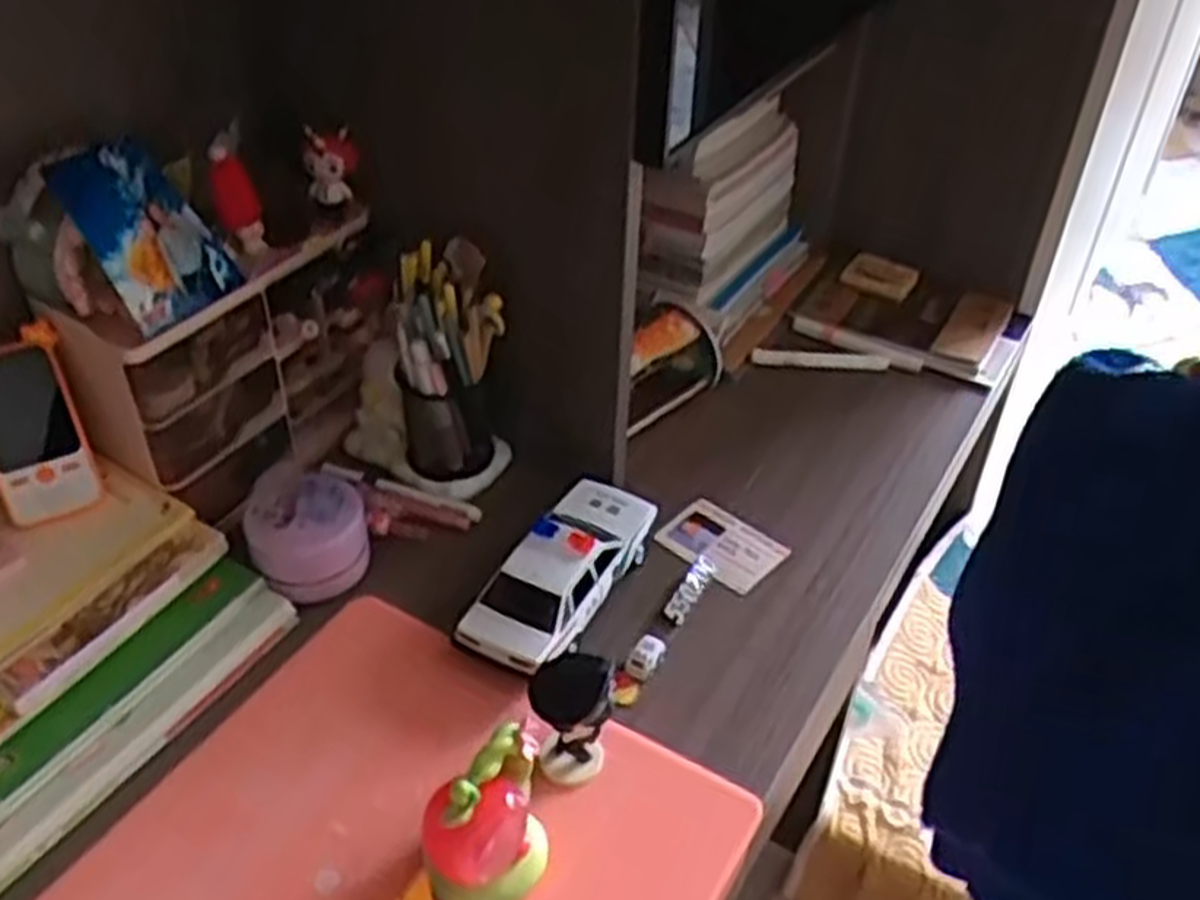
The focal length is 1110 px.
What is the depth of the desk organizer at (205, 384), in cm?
83.8
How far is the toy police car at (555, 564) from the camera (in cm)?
78.2
